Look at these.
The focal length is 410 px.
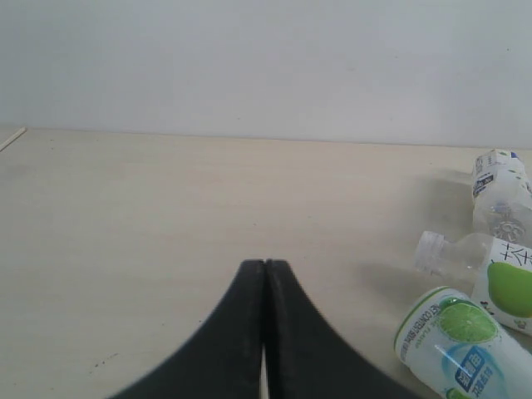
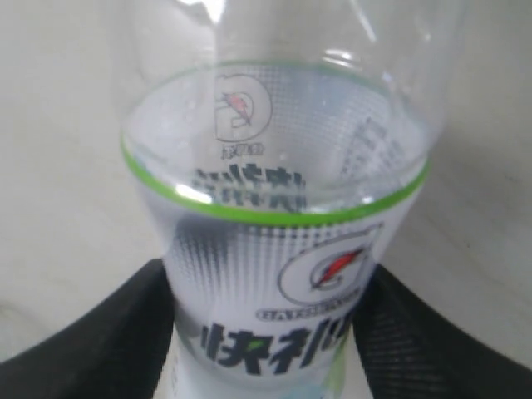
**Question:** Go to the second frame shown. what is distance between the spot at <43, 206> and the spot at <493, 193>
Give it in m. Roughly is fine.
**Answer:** 0.18 metres

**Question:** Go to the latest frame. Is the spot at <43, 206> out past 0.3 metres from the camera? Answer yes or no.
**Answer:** no

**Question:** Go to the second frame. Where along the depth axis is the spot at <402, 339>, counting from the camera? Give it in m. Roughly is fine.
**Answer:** 0.08 metres

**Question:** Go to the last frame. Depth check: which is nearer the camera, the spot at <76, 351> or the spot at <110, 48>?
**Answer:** the spot at <76, 351>

